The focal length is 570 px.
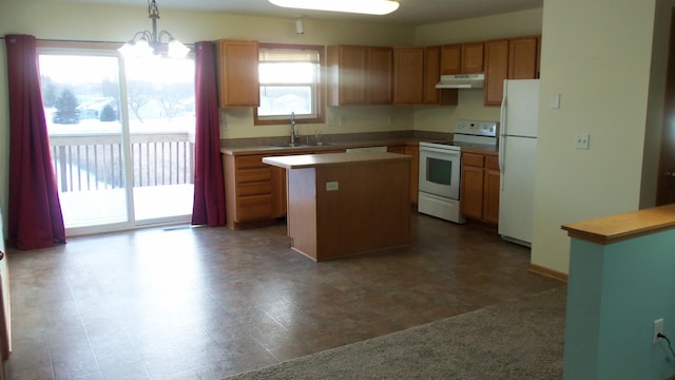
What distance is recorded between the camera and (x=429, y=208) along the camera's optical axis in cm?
707

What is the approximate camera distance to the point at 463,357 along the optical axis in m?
3.26

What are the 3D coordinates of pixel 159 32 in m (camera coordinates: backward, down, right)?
(-6.32, -1.75, -1.98)

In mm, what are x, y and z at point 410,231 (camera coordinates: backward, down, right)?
(-6059, 445, 782)

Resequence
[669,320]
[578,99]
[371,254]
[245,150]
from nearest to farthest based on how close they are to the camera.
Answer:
[669,320] < [578,99] < [371,254] < [245,150]

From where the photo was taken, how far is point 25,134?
561 centimetres

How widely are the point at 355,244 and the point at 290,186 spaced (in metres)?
0.86

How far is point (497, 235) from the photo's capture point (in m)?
6.12

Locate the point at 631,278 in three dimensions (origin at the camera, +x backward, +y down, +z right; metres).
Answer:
(-2.65, 0.41, 1.37)

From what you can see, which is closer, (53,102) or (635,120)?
(635,120)

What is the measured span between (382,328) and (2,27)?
4726 millimetres

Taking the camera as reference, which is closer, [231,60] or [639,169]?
[639,169]

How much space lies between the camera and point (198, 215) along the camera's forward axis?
6.71m

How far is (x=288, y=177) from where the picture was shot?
5.63 m

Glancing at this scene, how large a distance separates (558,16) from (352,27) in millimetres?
3599

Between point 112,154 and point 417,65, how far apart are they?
395cm

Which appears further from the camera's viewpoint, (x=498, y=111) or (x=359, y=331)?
(x=498, y=111)

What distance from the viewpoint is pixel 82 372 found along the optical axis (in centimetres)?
314

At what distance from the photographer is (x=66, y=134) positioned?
6168mm

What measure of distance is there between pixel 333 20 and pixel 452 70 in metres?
1.67

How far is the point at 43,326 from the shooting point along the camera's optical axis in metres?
3.77

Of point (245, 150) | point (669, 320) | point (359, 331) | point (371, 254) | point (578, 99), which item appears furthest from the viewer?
point (245, 150)

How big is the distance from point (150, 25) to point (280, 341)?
4.24m
